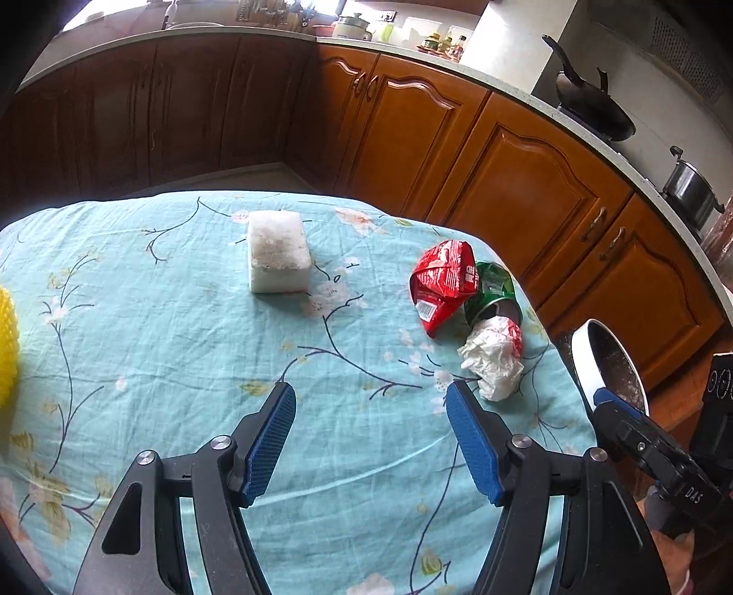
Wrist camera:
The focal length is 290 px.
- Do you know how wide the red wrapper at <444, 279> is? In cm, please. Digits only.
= 7.5
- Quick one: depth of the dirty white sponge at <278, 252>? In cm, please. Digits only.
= 22.0
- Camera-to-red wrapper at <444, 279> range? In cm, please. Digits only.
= 22.9
